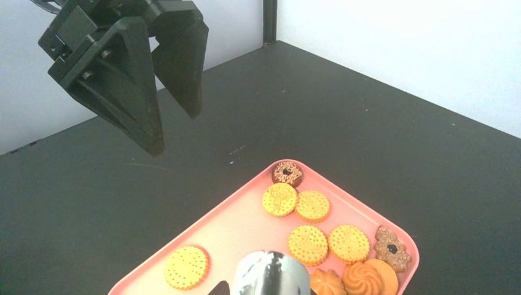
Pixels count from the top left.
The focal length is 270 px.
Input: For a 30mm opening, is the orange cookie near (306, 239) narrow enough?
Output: no
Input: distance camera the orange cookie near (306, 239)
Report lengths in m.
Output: Depth: 0.316m.
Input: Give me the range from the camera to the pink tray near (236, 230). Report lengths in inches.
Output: Roughly 13.3in from the viewpoint.
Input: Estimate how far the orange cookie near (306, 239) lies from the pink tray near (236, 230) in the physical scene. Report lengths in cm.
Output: Around 8.8cm.
